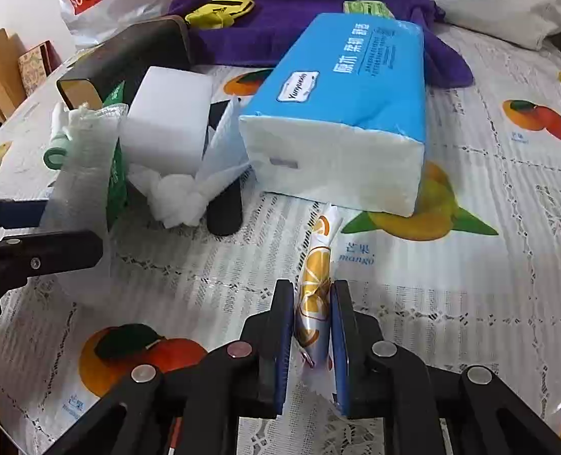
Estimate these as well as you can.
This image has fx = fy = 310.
Distance of point [364, 145] relative to point [250, 193]? Measure in millimeters. Roughly is fine. Reply in plain English.
Roughly 77 mm.
At what distance from the camera does point [250, 193] appear? Measure in millimeters. Roughly is fine. Reply in plain English.
Maybe 181 mm.
Depth of point [79, 19] from the viewer? Measure in millimeters. Roughly is fine. Reply in plain English.
I'd estimate 373 mm.
Estimate the camera's range to point [512, 336]. Measure in millimeters. Roughly is fine. Reply in plain English.
That's 111 mm.
Guess how far point [315, 181] is from the lens. Measure in millimeters. Roughly is fine. Reply in plain English.
The depth is 157 mm.
Which is further off, point [160, 75] or point [293, 398]? Reply in plain English.
Point [160, 75] is further away.
